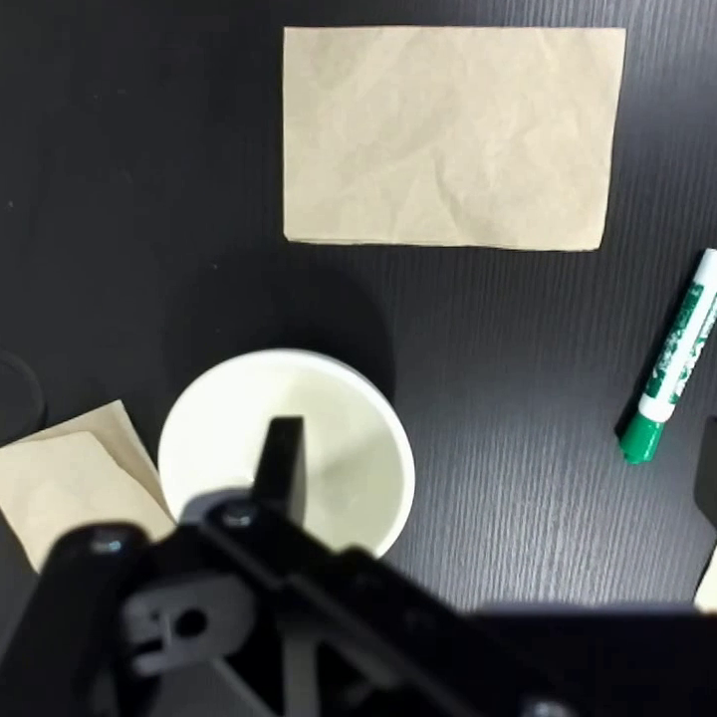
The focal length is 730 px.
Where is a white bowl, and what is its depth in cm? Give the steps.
Position in the image: (279, 381)
Endpoints: (168, 417), (413, 470)
Size in the image = √((413 − 168)² + (470 − 417)²) = 251 px
True size ≈ 12.7 cm
Depth = focal length × true size / size in the image = 730 × 12.7 / 251 = 36.9 cm
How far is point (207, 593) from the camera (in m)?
0.112
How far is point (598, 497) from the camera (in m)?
0.422
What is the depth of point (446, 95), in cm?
36.3
